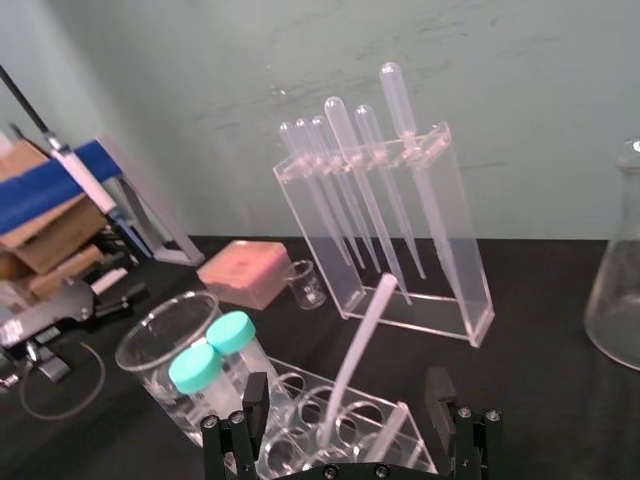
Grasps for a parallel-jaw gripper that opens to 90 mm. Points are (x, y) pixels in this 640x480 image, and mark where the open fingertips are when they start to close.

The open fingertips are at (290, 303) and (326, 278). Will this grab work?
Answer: Yes

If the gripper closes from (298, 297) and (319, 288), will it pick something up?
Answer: No

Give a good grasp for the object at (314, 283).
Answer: [[286, 299], [328, 277]]

